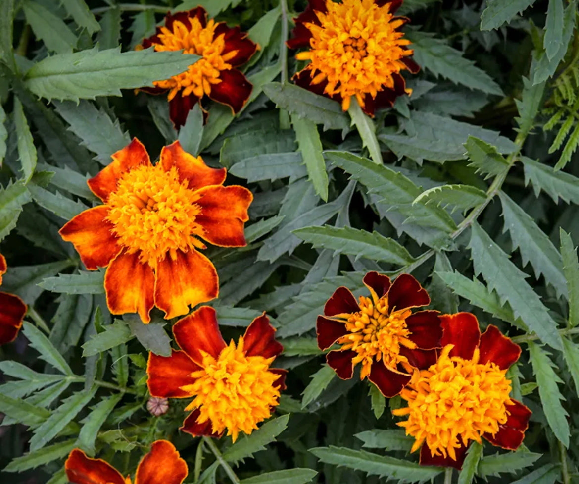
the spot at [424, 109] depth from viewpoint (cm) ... 25
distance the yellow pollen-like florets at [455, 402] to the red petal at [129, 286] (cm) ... 8
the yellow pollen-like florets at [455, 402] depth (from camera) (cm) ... 21
